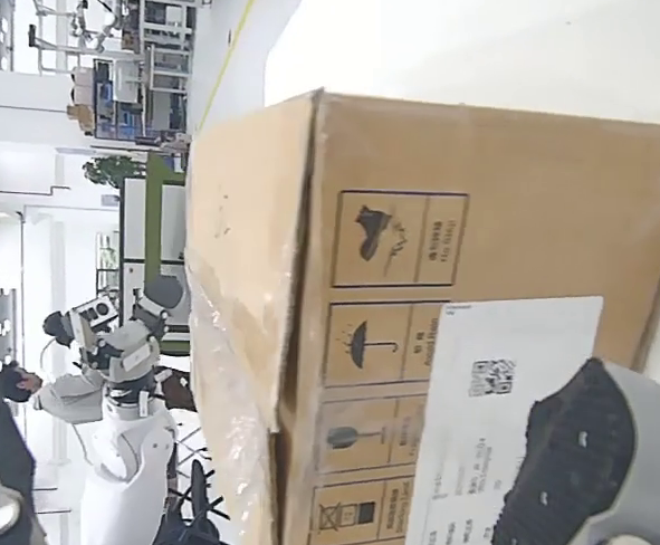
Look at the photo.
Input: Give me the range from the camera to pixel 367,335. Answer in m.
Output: approx. 0.197 m
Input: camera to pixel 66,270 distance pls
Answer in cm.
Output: approx. 628.4 cm
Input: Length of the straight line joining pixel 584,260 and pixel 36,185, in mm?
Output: approx. 7121 mm
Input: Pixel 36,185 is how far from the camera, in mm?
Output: approx. 6255 mm
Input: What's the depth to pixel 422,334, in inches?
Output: approx. 8.0 in
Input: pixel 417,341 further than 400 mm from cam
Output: no
